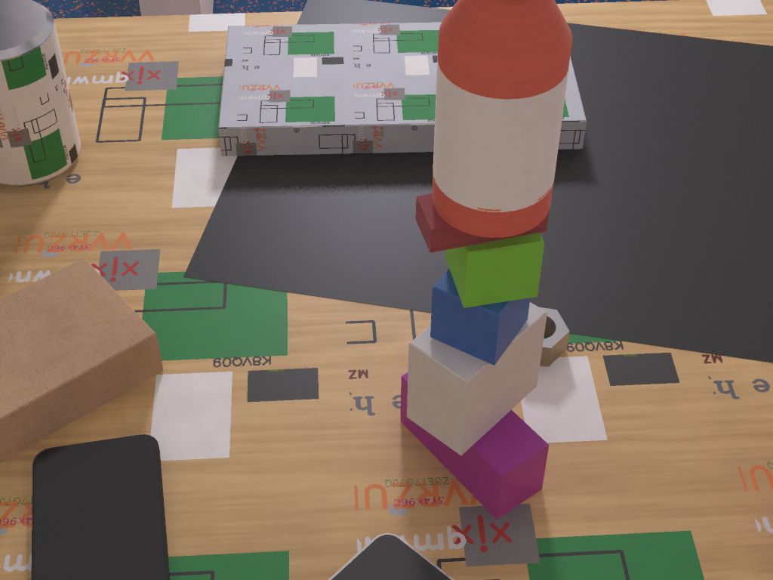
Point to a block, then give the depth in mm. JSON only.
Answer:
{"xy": [470, 384], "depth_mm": 599}

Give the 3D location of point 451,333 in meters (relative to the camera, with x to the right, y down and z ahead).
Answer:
(0.032, 0.021, 0.603)

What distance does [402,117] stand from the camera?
86.2cm

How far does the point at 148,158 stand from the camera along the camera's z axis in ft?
2.852

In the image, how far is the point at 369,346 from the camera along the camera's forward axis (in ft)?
2.441

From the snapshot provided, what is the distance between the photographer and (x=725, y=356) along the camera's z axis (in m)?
0.740

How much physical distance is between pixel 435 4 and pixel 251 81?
1440mm

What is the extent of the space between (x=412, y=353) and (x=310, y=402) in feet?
0.388

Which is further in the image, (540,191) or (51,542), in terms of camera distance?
(51,542)

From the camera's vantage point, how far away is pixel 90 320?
712mm

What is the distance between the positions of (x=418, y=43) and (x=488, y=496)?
405 millimetres

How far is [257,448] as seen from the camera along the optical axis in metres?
0.689

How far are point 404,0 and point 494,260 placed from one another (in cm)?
179.4

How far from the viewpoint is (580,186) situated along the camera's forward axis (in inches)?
33.44

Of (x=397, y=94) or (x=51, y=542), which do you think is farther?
(x=397, y=94)

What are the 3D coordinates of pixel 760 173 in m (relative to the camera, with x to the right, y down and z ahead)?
(0.262, -0.082, 0.861)

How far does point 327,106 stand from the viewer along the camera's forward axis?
0.871 metres

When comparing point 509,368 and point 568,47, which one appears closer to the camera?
point 568,47
